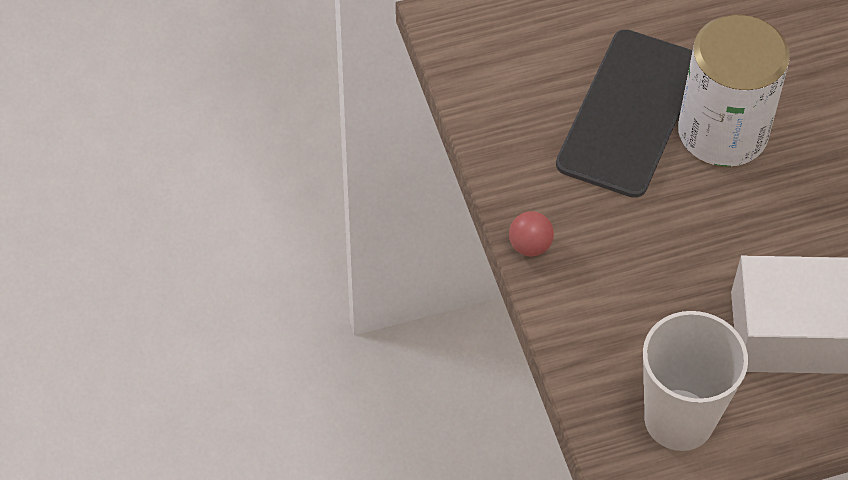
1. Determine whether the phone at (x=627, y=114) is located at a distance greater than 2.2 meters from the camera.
no
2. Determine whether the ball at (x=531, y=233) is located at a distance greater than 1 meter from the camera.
yes
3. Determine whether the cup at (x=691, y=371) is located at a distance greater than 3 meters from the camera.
no
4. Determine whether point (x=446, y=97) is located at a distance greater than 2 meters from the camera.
no
